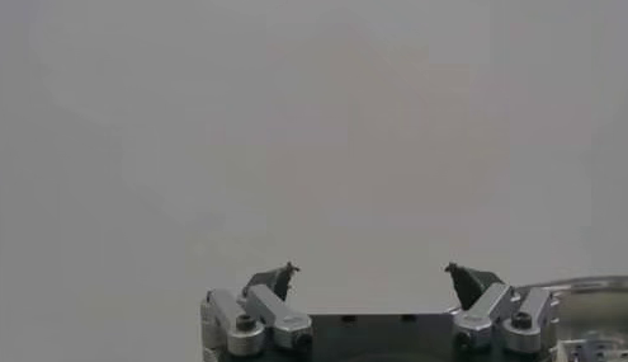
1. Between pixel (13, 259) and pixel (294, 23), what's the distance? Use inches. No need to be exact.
23
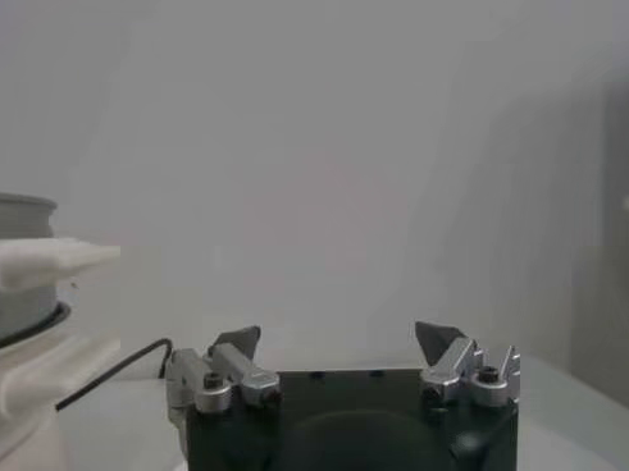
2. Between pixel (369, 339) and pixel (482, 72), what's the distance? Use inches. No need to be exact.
16
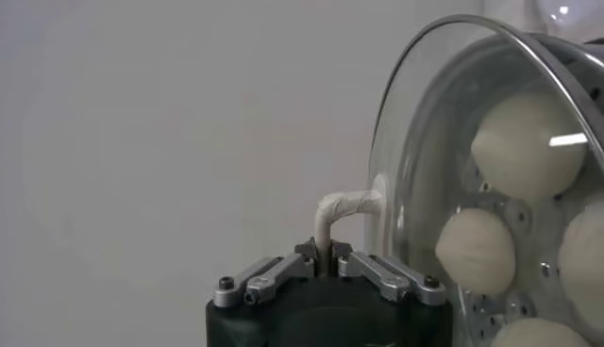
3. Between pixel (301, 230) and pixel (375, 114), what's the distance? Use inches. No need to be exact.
9
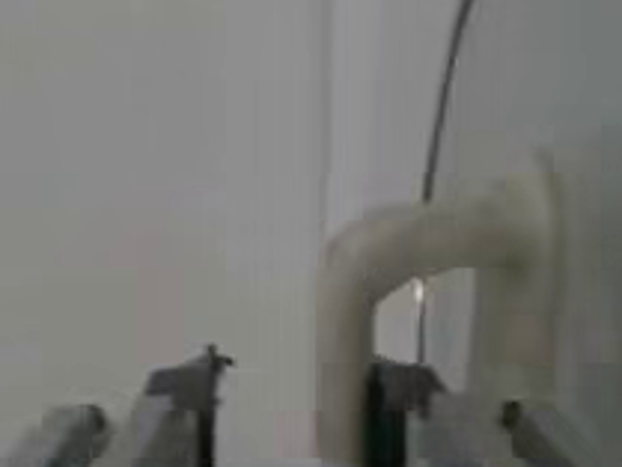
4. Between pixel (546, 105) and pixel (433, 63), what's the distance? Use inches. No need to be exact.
4
